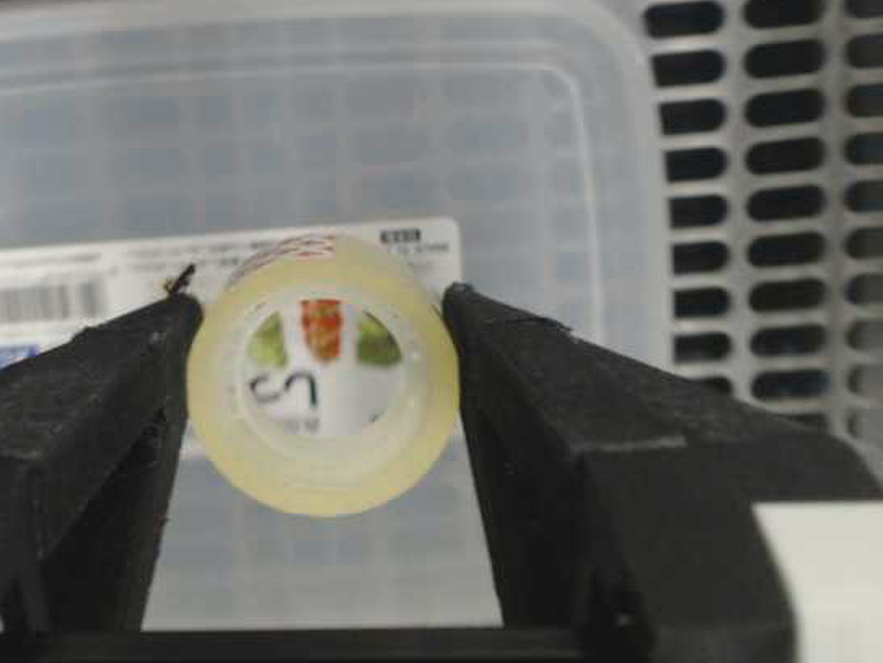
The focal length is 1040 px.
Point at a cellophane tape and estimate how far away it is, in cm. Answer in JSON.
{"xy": [325, 373], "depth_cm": 24.0}
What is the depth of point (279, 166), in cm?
23.4
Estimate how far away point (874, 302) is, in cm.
31.9
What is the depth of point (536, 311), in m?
0.239
